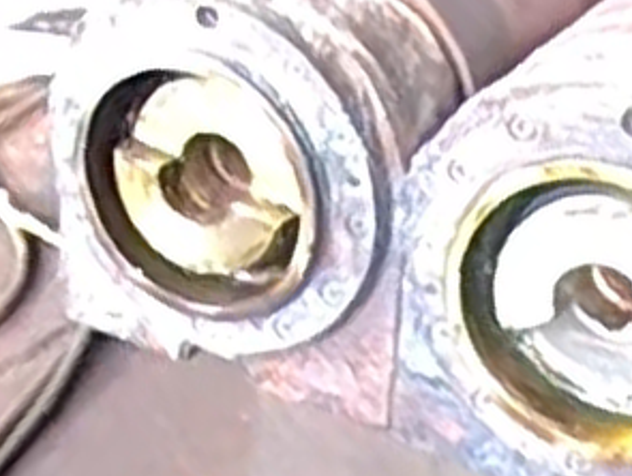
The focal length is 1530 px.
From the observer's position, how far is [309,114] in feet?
2.492

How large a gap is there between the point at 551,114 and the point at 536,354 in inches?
5.46

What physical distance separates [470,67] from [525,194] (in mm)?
155

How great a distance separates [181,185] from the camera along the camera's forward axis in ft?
2.718

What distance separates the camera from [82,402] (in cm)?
151.6

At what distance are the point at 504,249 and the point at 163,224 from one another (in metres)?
0.204

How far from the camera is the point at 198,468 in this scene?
146.6cm

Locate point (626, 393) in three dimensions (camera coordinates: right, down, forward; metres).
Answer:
(0.151, 0.076, 0.754)

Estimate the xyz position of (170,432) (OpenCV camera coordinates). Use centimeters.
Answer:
(-14.1, 18.8, 148.6)

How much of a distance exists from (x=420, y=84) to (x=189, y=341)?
206 millimetres

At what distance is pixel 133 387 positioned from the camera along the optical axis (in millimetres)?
1517

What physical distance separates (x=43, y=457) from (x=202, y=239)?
0.711 meters

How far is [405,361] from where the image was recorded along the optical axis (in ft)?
2.643

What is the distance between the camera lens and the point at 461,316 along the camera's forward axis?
756mm

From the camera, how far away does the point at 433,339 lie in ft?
2.560

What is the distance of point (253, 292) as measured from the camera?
0.827m

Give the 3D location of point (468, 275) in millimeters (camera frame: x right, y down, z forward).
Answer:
(73, 18, 743)
